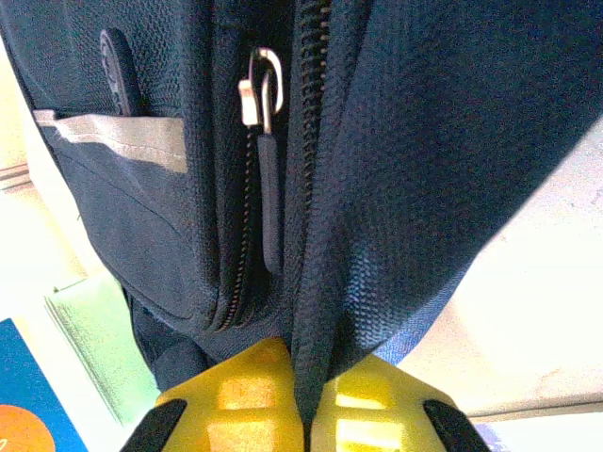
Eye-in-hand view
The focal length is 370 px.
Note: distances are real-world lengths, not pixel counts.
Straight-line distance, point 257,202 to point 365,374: 5.0 cm.
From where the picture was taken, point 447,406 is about 6.2 cm away.
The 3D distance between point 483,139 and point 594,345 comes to 8.8 cm.
